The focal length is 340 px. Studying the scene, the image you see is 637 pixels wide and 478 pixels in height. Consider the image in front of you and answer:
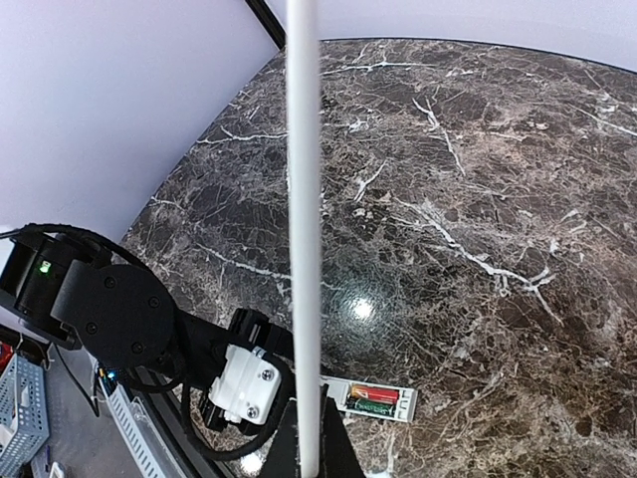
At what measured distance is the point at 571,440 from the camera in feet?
0.604

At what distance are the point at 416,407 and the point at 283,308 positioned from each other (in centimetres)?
18.8

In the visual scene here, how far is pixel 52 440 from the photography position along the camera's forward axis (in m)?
0.474

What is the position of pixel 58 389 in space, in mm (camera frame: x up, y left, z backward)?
(-320, 535, -541)

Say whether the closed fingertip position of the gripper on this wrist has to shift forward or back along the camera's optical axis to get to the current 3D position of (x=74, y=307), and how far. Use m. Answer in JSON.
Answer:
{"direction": "forward", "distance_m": 0.054}

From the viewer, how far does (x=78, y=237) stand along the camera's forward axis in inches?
8.71

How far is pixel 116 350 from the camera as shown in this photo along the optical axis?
0.501 feet

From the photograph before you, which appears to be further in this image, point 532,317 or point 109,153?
point 109,153

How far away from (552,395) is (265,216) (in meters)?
0.409

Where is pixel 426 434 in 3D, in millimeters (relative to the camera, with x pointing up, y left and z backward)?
(-168, -101, -249)

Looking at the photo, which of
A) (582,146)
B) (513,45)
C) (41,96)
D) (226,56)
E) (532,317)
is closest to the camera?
(532,317)

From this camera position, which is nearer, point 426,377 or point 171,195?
point 426,377

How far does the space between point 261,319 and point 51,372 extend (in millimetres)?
692

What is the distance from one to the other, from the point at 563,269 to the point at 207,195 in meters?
0.540

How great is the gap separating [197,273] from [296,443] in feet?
1.489

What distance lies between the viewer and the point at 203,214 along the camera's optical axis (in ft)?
1.832

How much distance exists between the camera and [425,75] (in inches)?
18.68

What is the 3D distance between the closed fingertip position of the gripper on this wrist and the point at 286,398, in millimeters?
99

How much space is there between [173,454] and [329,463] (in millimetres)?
402

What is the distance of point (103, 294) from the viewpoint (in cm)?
15.7

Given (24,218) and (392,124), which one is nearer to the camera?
(392,124)

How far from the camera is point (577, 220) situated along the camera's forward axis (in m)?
0.267

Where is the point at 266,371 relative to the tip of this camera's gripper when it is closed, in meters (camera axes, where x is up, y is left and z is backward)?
(-0.029, 0.027, -0.103)

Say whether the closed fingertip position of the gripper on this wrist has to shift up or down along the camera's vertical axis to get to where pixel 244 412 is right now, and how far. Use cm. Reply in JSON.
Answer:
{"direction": "down", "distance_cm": 5.6}

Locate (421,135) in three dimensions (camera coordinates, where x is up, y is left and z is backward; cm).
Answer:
(13.6, -14.7, -41.7)

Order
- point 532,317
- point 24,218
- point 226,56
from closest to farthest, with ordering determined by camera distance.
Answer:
point 532,317, point 24,218, point 226,56

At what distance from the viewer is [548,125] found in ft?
1.078
